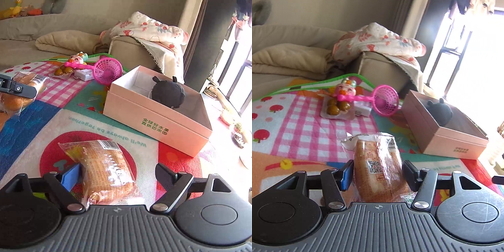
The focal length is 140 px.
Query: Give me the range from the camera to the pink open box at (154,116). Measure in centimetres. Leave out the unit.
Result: 23.6
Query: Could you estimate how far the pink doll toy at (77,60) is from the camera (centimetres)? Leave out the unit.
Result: 36.1
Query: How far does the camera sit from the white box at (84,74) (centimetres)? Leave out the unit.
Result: 35.4
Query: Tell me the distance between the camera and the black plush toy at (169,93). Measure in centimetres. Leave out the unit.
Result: 33.1
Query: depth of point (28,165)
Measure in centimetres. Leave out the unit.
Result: 15.1
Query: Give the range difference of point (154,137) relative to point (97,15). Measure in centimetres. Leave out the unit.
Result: -77.5
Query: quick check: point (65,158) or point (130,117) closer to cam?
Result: point (65,158)
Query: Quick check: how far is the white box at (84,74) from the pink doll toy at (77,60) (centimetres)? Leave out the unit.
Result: 5.7
